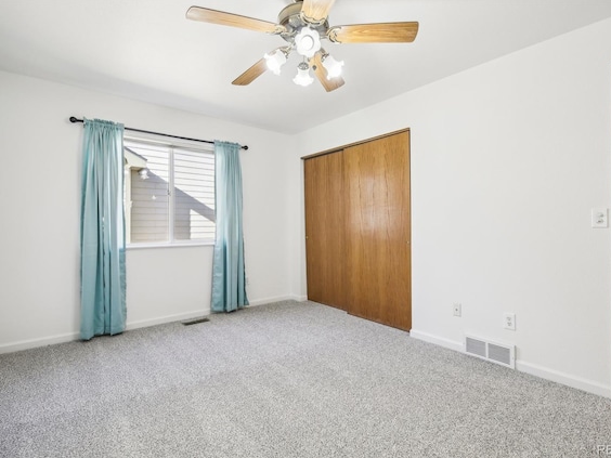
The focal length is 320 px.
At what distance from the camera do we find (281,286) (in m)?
4.73

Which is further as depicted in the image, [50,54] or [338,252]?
[338,252]

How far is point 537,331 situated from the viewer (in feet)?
7.48

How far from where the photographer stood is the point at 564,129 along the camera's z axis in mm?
2141

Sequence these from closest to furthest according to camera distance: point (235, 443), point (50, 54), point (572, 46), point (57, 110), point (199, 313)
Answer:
point (235, 443)
point (572, 46)
point (50, 54)
point (57, 110)
point (199, 313)

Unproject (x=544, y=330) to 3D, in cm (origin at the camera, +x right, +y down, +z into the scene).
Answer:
(173, 74, 224)

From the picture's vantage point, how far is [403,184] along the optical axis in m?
3.27

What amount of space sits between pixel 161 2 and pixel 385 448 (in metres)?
2.76

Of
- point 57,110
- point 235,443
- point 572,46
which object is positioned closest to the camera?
point 235,443

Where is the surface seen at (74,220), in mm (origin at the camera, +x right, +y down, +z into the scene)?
(-2218, -84, 3213)

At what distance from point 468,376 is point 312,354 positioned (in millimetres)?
1214

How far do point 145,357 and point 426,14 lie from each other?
10.9 ft

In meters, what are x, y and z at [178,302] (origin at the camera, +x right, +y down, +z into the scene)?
(-1.48, 0.86, 3.84)

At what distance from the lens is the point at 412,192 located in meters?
3.17

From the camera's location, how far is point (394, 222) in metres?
3.37

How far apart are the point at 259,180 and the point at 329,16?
268 centimetres

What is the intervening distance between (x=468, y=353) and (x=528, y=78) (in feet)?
7.28

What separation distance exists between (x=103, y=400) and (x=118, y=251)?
5.34 ft

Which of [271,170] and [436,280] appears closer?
[436,280]

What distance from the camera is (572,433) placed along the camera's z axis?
5.32 ft

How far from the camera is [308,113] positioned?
3858mm

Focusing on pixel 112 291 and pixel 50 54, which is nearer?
pixel 50 54

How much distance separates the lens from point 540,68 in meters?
2.25
